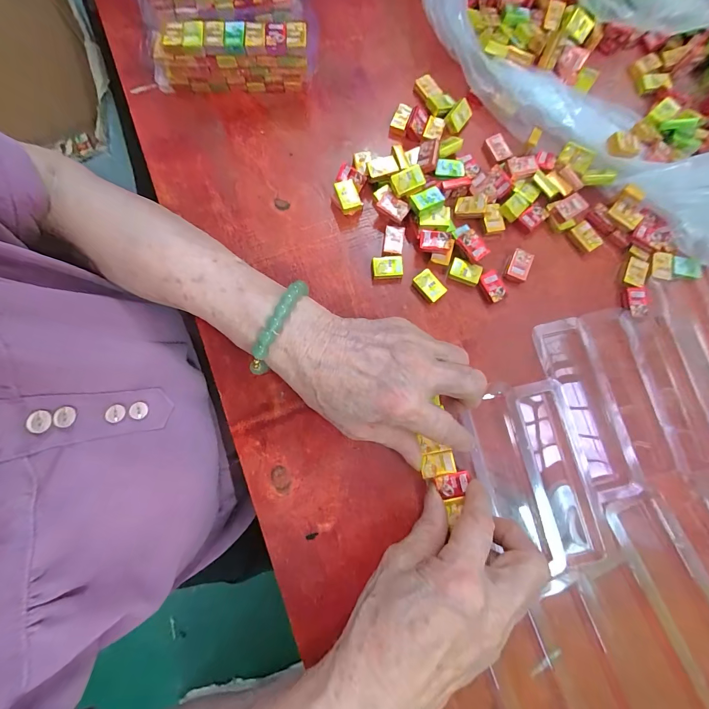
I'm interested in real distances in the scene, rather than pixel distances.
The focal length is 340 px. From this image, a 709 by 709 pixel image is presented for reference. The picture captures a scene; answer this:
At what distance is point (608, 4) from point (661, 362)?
336 mm

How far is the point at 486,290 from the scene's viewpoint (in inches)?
11.05

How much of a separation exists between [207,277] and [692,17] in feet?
1.580

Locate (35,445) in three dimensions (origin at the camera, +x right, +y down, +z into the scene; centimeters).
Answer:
(-17.7, 5.1, 18.7)

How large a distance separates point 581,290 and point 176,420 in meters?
0.349

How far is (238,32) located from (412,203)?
20.2cm

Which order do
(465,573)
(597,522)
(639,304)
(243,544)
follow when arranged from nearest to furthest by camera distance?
(465,573) < (597,522) < (639,304) < (243,544)

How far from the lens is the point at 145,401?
24.7 centimetres

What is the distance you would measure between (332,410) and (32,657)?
0.604 ft

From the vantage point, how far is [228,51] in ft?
0.924

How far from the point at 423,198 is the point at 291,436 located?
21.7 centimetres

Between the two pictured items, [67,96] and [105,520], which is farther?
[67,96]

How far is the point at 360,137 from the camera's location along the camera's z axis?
1.034ft

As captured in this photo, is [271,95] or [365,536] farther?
[271,95]

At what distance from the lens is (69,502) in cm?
19.8

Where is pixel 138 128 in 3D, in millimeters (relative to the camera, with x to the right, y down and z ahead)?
(-195, -204, 303)

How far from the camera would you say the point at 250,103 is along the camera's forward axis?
0.319m

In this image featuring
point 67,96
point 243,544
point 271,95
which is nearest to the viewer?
point 271,95

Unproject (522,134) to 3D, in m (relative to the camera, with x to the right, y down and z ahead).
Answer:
(0.157, -0.207, 0.316)

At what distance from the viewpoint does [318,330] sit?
0.698 ft

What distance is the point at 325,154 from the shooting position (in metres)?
0.312

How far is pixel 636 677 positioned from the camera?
0.229 m

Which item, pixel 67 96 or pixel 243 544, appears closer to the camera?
pixel 243 544
